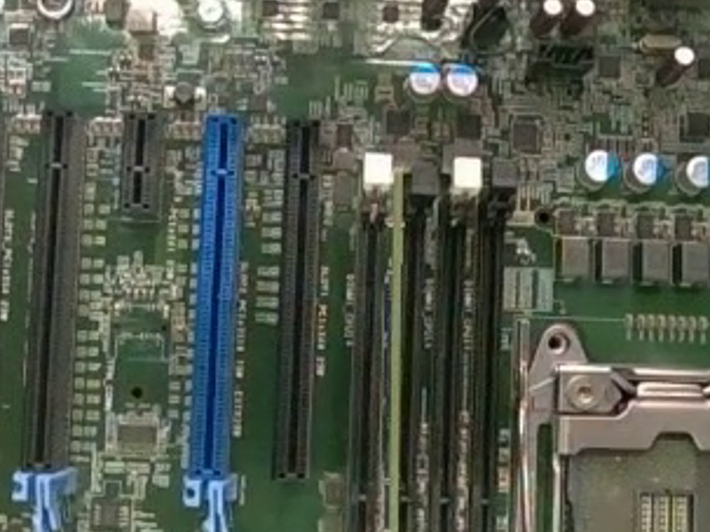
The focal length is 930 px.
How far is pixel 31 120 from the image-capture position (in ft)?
0.793

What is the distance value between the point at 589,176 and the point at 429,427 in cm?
7.6

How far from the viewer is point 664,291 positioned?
24.3 centimetres

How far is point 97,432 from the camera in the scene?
234 millimetres

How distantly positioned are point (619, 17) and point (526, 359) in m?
0.096

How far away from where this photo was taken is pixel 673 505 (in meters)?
0.235

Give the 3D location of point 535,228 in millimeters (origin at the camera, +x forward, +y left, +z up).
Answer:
(244, -47, 10)

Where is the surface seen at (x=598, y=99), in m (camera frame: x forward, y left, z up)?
(0.249, -0.065, 0.044)

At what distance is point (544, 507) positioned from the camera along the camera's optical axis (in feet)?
0.768

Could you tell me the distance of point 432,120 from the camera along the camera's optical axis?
0.808ft

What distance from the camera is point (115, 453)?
0.765 ft

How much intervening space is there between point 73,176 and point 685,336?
165 millimetres

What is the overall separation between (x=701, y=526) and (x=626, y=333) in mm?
53

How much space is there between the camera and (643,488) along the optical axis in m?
0.235

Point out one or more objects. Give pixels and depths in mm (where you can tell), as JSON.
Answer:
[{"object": "empty CPU socket", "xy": [661, 526], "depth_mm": 234}, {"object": "ram", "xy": [397, 394]}]
